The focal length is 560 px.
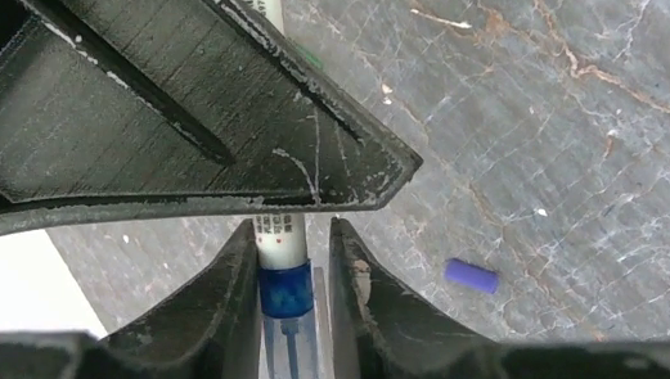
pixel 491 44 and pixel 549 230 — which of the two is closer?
pixel 491 44

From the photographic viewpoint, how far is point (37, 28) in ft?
0.311

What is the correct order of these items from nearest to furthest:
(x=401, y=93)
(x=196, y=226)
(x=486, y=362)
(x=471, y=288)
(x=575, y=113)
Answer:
1. (x=486, y=362)
2. (x=575, y=113)
3. (x=401, y=93)
4. (x=471, y=288)
5. (x=196, y=226)

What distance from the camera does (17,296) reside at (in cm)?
62.3

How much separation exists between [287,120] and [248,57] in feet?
0.046

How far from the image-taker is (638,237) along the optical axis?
0.292 metres

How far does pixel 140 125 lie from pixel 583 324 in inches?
11.88

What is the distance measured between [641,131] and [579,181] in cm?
3.9

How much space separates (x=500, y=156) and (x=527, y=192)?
0.081ft

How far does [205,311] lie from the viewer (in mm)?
86

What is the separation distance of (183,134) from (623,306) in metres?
0.288

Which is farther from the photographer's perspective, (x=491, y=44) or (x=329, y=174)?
(x=491, y=44)

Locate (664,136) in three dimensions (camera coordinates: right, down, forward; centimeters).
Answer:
(15.3, -2.5, 26.6)

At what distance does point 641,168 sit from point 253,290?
238mm

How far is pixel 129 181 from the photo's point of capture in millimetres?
105

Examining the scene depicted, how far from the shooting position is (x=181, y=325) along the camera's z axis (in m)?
0.080

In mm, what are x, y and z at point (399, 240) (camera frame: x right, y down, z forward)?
(42, 33, 372)

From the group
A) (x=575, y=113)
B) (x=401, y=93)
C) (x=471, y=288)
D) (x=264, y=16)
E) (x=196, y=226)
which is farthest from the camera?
(x=196, y=226)

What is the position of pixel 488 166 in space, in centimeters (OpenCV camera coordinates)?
(8.5, -1.3, 31.7)

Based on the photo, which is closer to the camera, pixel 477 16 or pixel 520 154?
pixel 477 16

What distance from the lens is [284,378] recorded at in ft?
0.410

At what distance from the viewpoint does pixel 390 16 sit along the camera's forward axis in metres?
0.308

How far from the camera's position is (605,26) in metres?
0.258
